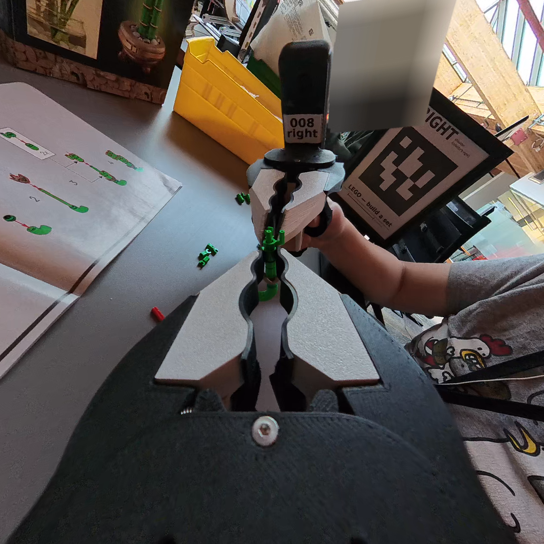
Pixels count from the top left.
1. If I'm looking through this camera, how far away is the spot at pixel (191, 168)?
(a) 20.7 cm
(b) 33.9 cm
b
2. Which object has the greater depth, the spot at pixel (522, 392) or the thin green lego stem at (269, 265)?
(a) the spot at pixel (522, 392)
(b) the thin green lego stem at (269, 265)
a
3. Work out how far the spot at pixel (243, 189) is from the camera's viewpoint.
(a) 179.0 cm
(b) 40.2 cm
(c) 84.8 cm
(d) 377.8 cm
b
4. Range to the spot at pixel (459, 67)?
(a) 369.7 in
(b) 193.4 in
b
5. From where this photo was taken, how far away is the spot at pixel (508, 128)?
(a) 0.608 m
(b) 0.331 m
a
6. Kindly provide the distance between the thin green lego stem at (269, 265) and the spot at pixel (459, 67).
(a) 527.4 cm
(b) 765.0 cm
b
